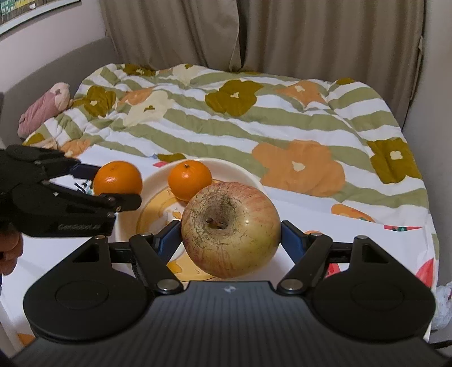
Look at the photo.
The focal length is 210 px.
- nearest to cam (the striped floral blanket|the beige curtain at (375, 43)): The striped floral blanket
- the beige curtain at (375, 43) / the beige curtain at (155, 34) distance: 54.8 inches
